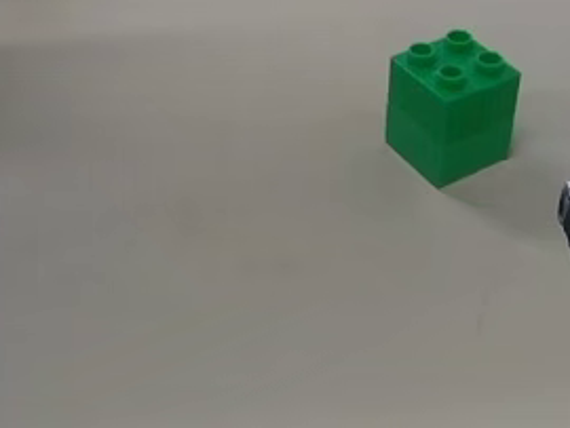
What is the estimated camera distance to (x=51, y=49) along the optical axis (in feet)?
1.178

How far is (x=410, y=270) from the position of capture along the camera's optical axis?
0.259m

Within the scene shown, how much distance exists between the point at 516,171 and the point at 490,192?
0.048ft

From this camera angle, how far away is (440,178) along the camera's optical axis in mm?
281

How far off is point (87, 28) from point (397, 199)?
0.567ft

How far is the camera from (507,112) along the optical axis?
0.280 m

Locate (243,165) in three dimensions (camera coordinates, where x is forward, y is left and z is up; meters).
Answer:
(0.295, 0.014, 0.018)

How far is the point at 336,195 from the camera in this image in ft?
0.929

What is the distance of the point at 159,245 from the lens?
0.269 meters

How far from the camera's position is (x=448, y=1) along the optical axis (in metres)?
0.370

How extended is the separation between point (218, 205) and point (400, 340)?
0.077m

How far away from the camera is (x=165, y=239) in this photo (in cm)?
27.1

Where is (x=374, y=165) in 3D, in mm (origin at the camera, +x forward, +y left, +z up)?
(293, -31, 17)

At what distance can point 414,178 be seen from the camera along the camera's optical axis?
0.945 feet

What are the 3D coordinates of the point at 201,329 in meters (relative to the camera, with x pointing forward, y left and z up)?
(0.244, 0.024, -0.033)
